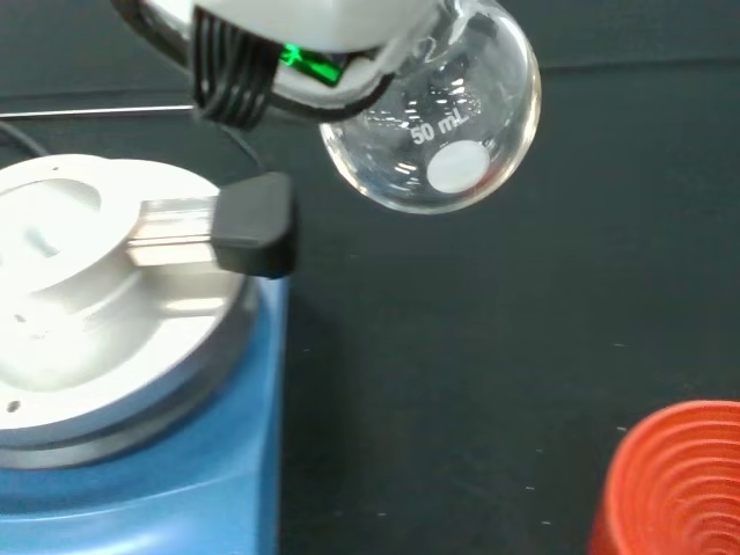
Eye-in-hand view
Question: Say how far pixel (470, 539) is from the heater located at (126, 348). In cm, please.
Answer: 15.8

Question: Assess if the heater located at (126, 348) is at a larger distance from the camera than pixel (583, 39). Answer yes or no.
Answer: no

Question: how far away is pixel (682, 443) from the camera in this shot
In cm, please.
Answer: 26.8

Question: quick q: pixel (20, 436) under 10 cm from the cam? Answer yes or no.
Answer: no

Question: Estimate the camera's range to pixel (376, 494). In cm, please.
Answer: 30.9

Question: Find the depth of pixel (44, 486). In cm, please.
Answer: 25.8

